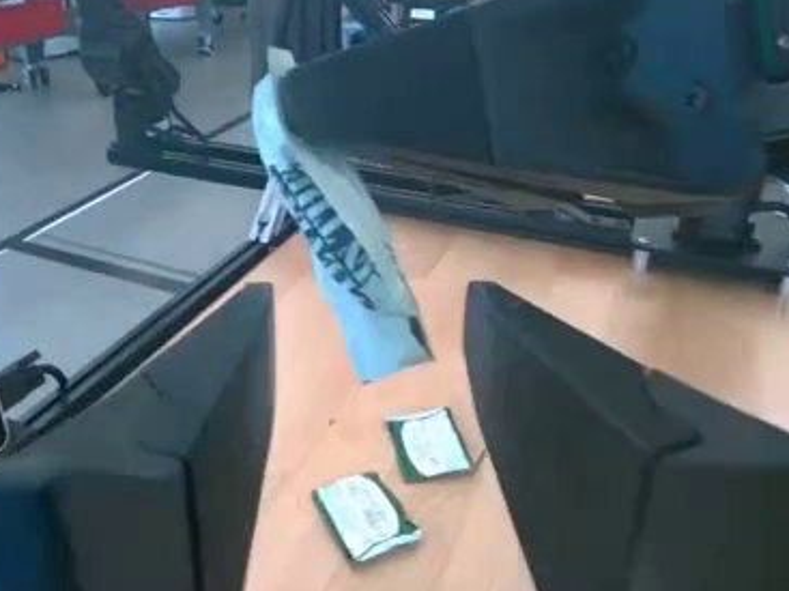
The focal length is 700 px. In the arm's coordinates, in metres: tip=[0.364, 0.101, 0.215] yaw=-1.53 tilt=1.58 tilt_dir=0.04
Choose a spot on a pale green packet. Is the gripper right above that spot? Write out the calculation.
Pale green packet: at (357, 506)
Where the gripper would land: below the picture
Error right in the picture ≈ 0.015 m
Error up in the picture ≈ 0.185 m
Picture right, in the arm's axes = (cos(yaw), sin(yaw)) = (cos(-1.53), sin(-1.53)) = (0.041, -0.999)
Picture up, in the arm's axes = (-sin(yaw), cos(yaw)) = (0.999, 0.041)
Move = error right × picture right + error up × picture up = 0.015 × (0.041, -0.999) + 0.185 × (0.999, 0.041) = (0.185, -0.007) m
Goal = tip + move = (0.364, 0.101) + (0.185, -0.007) = (0.549, 0.094) m
Distance to move = √(0.185² + (-0.007)²) = 0.185 m
Lined up (within 0.02 m)? 0.185 ≥ 0.02, so no
